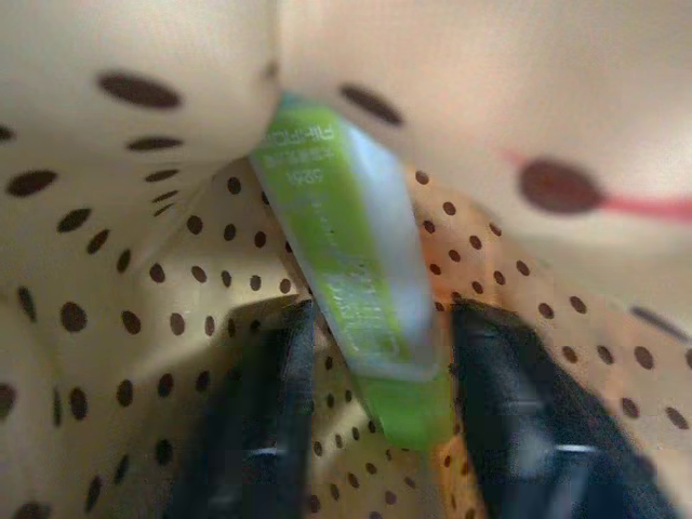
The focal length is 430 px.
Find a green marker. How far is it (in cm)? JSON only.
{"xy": [335, 188], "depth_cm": 8.0}
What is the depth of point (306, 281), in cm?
10.6
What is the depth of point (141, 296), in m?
0.084
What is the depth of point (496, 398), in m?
0.066
